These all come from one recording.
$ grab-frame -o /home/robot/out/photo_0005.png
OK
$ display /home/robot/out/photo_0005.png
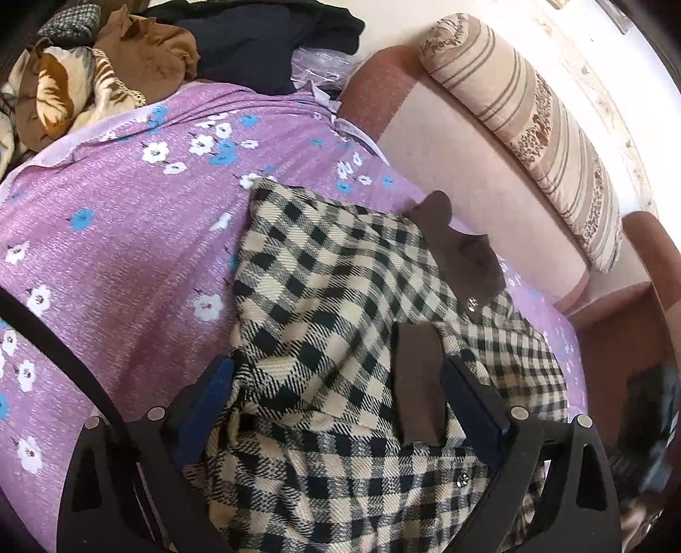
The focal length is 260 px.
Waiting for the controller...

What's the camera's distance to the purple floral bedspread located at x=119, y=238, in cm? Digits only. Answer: 13.8
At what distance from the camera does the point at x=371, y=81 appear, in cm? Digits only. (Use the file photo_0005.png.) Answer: 36.0
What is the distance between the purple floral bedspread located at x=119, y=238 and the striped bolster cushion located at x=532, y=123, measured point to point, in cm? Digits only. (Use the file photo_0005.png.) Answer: 61.0
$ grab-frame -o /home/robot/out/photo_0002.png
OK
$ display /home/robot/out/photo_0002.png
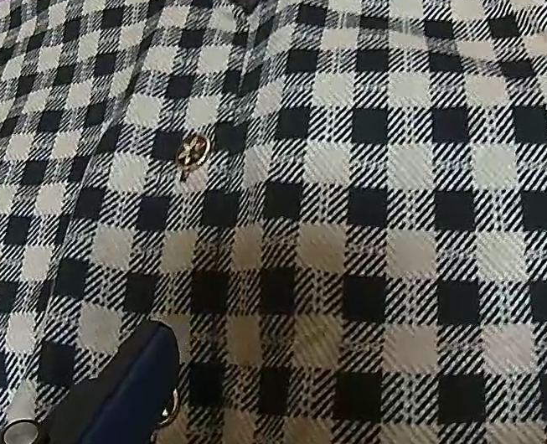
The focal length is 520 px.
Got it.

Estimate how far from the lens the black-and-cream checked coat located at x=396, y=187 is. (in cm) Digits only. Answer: 15.3
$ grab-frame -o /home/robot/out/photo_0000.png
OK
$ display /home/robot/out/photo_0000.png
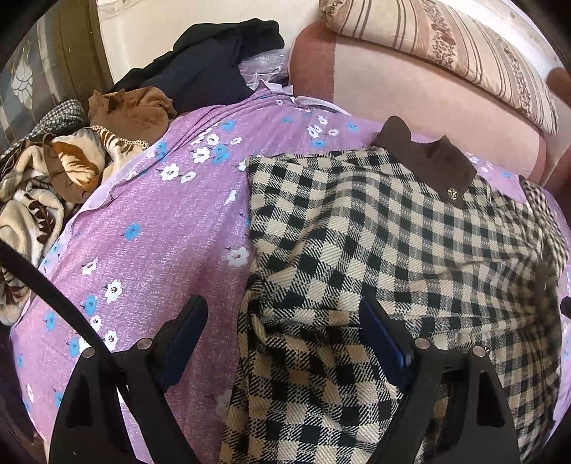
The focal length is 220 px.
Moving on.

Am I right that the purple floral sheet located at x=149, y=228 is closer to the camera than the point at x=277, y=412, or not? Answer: No.
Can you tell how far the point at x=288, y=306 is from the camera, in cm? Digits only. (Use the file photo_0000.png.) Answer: 13.7
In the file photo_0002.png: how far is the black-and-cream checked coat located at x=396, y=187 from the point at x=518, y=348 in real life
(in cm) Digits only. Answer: 6.0
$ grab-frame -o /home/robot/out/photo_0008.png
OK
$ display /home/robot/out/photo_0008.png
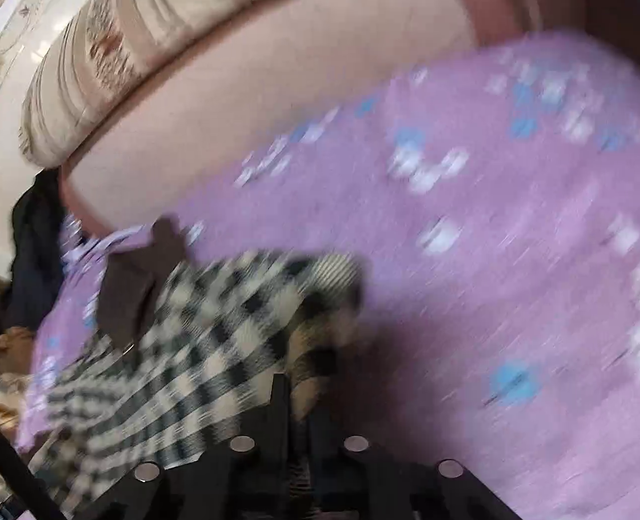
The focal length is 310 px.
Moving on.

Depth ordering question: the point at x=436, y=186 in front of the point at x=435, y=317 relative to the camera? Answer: No.
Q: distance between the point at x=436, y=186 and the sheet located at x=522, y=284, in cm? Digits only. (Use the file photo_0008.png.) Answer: 9.7
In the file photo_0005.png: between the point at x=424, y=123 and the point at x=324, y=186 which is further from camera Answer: point at x=424, y=123
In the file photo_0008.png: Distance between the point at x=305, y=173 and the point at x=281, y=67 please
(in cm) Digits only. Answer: 15.5
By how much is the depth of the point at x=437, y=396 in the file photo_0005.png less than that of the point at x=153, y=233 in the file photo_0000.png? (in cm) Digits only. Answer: 2.7
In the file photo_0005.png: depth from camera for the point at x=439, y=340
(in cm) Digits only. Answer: 20.3
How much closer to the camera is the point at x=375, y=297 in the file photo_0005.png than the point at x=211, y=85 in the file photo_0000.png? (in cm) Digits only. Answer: 14.9
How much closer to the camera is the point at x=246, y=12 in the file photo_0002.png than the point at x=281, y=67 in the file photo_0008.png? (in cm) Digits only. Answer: 9.5
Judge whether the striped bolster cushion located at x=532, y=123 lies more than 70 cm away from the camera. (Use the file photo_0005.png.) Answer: No.
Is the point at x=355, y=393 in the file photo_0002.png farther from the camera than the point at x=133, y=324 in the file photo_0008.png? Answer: No.
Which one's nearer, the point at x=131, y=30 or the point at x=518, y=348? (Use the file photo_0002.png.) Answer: point at x=518, y=348
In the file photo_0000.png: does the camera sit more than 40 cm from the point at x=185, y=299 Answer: No.
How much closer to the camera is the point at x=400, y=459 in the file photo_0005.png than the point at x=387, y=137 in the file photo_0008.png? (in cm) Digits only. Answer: 11.8
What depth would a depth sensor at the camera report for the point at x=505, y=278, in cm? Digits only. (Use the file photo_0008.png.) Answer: 15.9
